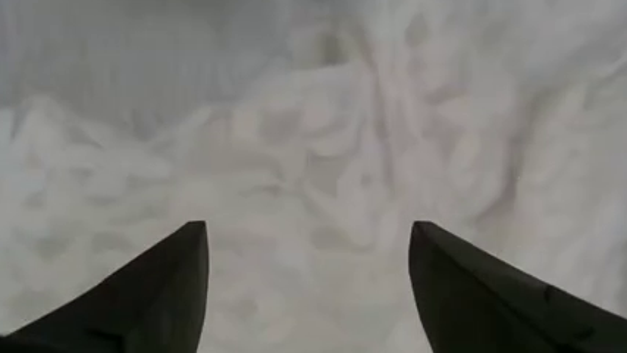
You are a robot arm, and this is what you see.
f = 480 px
How far away does the spot at pixel (372, 58) sit from the point where this was shot in cm?
~22.9 centimeters
How far away does the spot at pixel (485, 147) sit from the point where this was shot in cm?
~23.3 centimeters
How far away does the spot at pixel (426, 12) sit from the point where this was shot in cm?
~23.0 centimeters
